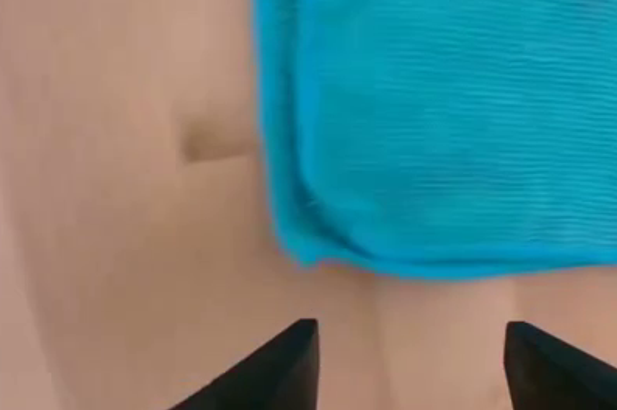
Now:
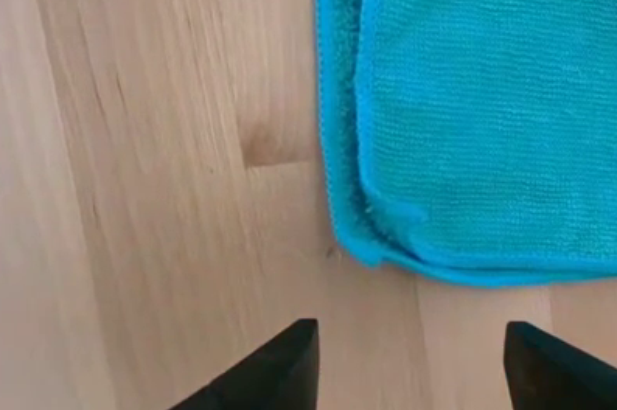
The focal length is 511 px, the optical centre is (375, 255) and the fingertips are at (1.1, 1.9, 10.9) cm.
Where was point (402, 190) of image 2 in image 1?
[351, 182]
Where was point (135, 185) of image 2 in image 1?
[67, 184]
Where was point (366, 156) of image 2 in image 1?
[307, 147]
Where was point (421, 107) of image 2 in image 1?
[370, 92]
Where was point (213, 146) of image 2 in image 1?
[148, 141]
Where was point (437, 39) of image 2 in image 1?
[385, 18]
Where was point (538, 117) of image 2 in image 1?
[498, 99]
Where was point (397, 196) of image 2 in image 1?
[345, 188]
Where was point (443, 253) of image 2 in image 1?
[397, 247]
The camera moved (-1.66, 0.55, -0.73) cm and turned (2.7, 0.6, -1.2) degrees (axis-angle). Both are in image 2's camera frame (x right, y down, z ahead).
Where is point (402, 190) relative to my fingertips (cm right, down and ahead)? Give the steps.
Match in image 1: (351, 182)
Lens distortion: small
Without the rotation = (351, 182) rotated by (-2.7, -0.6, 1.2) degrees = (347, 206)
Shift in x = 347 - 402 = -55 px
Pixels from centre = 347 - 375 = -28 px
Depth = (focal length * move right - pixels from centre * move ahead) / shift = (511 * (-1.66) - (-28) * (-0.73)) / (-55) = (-848.26 - 20.44) / (-55) = -868.7 / (-55) = 15.8 cm
Right of the camera = (x - centre x) * depth / focal length = (402 - 375) * 15.8 / 511 = 0.8 cm
Down from the camera = (y - centre y) * depth / focal length = (190 - 255) * 15.8 / 511 = -2.0 cm
Offset = (right, down, depth) - fingertips = (0.8, -2.0, 15.8) - (1.1, 1.9, 10.9) = (-0.3, -3.9, 4.9) cm
Is that point where the fingertips would close? no
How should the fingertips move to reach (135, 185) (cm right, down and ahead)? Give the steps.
Match in image 1: (67, 184)
Lens distortion: small
Without the rotation = (67, 184) rotated by (-2.7, -0.6, 1.2) degrees = (63, 202)
Shift in x = 63 - 135 = -72 px
Pixels from centre = 63 - 375 = -312 px
Depth = (focal length * move right - pixels from centre * move ahead) / shift = (511 * (-1.66) - (-312) * (-0.73)) / (-72) = (-848.26 - 227.76) / (-72) = -1076.02 / (-72) = 14.9 cm
Right of the camera = (x - centre x) * depth / focal length = (135 - 375) * 14.9 / 511 = -7.0 cm
Down from the camera = (y - centre y) * depth / focal length = (185 - 255) * 14.9 / 511 = -2.0 cm
Offset = (right, down, depth) - fingertips = (-7.0, -2.0, 14.9) - (1.1, 1.9, 10.9) = (-8.1, -3.9, 4.0) cm
Is that point where the fingertips would close? no
